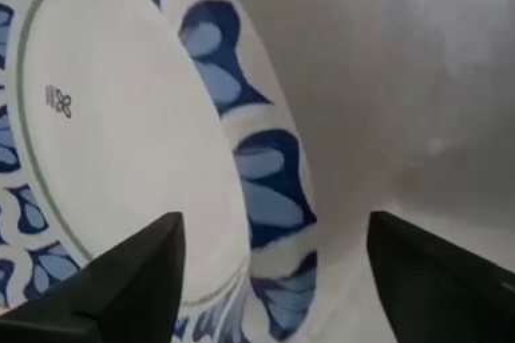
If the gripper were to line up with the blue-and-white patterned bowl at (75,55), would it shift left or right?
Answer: left
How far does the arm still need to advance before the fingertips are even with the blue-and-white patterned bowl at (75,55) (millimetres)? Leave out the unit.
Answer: 63
